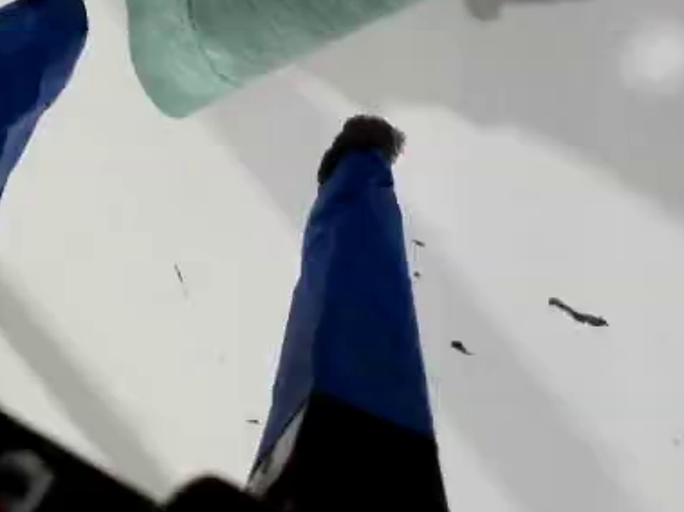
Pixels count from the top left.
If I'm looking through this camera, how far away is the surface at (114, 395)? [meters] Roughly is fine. Around 0.29 meters
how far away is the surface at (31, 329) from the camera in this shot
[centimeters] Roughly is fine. Around 29 centimeters
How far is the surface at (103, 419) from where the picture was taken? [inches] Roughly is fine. Around 12 inches
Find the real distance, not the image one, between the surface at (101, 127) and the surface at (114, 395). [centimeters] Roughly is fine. Around 11 centimeters
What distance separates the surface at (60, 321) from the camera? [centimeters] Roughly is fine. Around 28 centimeters
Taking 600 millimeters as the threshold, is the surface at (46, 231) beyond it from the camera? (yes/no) No
